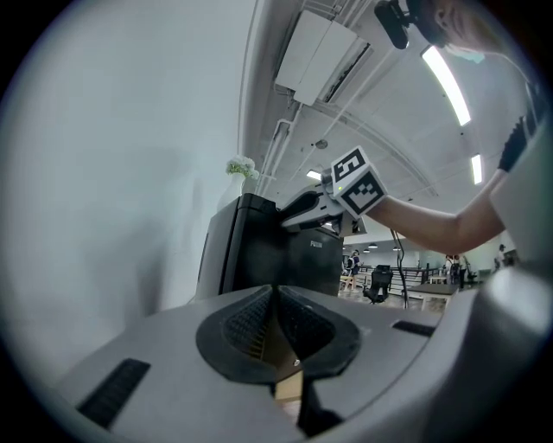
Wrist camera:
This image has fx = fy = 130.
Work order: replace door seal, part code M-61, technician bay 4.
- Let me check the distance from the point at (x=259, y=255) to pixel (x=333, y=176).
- About 7.6 in
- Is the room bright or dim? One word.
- Bright
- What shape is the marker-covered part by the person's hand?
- It is shaped like a cube, with square black-and-white markers on its faces.
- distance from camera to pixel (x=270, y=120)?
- About 85.8 in
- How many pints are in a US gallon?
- There are 8 US pints in a US gallon.
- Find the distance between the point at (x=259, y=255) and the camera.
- About 9.6 in
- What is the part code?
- M-61
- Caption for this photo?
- A person holds a gripper with printed markers against a black boxy object in a large, bright room.
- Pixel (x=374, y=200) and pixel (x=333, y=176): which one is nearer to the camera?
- Pixel (x=374, y=200)
